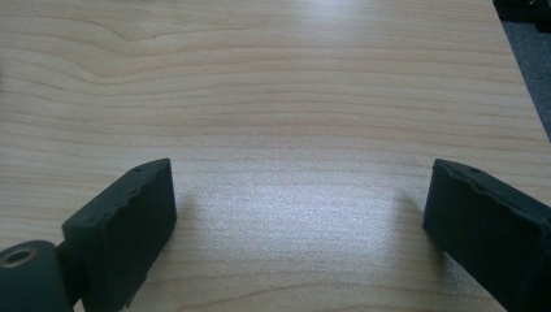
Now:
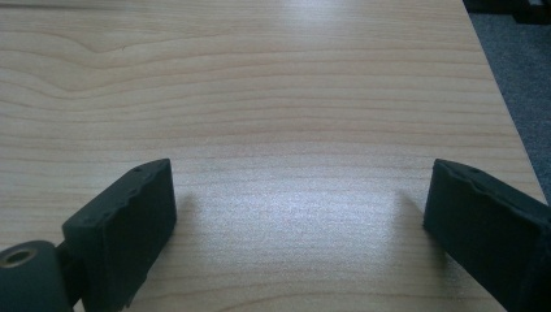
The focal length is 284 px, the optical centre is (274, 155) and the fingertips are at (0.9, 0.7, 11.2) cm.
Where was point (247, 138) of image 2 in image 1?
[274, 130]
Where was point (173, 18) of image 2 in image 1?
[203, 11]
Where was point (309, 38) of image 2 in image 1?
[338, 35]
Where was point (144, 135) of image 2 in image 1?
[174, 122]
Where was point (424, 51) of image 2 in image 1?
[453, 52]
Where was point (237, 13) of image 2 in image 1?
[266, 8]
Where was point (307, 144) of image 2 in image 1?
[333, 139]
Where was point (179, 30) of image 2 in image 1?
[209, 22]
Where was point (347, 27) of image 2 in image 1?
[376, 26]
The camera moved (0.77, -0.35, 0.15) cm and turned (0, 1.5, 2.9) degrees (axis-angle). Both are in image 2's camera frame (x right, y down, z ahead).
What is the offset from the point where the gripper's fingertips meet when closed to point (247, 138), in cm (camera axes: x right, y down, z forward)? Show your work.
Same point in image 1: (274, 130)
Lens distortion: small
Without the rotation = (274, 130) rotated by (0, -1.5, -2.9) degrees = (265, 130)
Parallax in x = 265 - 247 = 18 px
Pixels from centre = 265 - 274 = -9 px
Depth = (focal length × move right - pixels from centre × move ahead) / parallax = (284 × 0.77 - (-9) × 0.15) / 18 = (218.68 - (-1.35)) / 18 = 220.03 / 18 = 12.2 cm
Right of the camera = (x - centre x) × depth / focal length = (247 - 274) × 12.2 / 284 = -1.2 cm
Down from the camera = (y - centre y) × depth / focal length = (138 - 155) × 12.2 / 284 = -0.7 cm
Offset = (right, down, depth) - fingertips = (-1.2, -0.7, 12.2) - (0.9, 0.7, 11.2) = (-2.1, -1.4, 1.0) cm
Between the fingers? maybe
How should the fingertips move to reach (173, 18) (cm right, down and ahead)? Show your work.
Same point in image 1: (203, 11)
Lens distortion: small
Without the rotation = (203, 11) rotated by (0, -1.5, -2.9) degrees = (188, 14)
Parallax in x = 188 - 173 = 15 px
Pixels from centre = 188 - 274 = -86 px
Depth = (focal length × move right - pixels from centre × move ahead) / parallax = (284 × 0.77 - (-86) × 0.15) / 15 = (218.68 - (-12.9)) / 15 = 231.58 / 15 = 15.4 cm
Right of the camera = (x - centre x) × depth / focal length = (173 - 274) × 15.4 / 284 = -5.5 cm
Down from the camera = (y - centre y) × depth / focal length = (18 - 155) × 15.4 / 284 = -7.4 cm
Offset = (right, down, depth) - fingertips = (-5.5, -7.4, 15.4) - (0.9, 0.7, 11.2) = (-6.4, -8.1, 4.2) cm
Between the fingers? no
